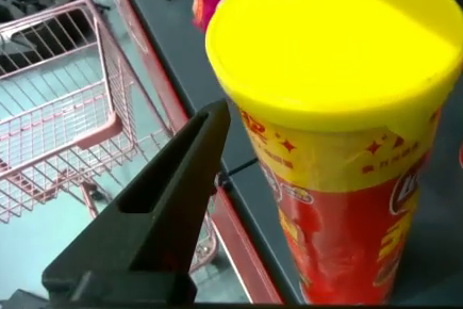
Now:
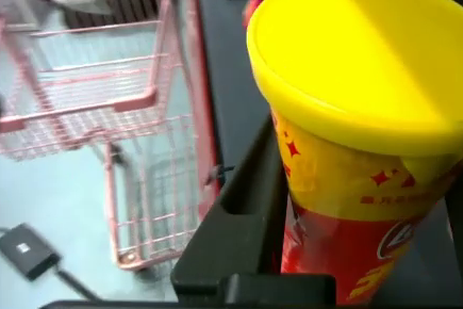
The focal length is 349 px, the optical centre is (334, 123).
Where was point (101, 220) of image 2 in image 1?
hidden
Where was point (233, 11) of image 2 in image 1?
[178, 10]
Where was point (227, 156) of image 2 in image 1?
[227, 161]
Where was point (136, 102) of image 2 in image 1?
[101, 134]
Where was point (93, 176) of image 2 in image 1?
[78, 220]
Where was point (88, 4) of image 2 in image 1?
[7, 45]
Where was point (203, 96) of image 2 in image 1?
[177, 107]
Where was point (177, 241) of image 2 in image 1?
hidden
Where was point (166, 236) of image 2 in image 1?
hidden
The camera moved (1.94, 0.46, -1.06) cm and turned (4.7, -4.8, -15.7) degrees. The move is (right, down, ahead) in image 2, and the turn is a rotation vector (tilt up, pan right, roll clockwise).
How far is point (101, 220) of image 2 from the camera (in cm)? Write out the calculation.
Same point in image 1: hidden, so can't triangulate
Estimated depth ≈ 130.3 cm
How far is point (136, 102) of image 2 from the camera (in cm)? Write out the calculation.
Same point in image 1: (101, 134)
Lens distortion: small
Without the rotation = (101, 134) rotated by (-4.7, 4.8, 15.7) degrees = (143, 105)
Parallax in x = 143 − 136 = 7 px, too small to triangulate
Estimated depth ≈ 70.2 cm
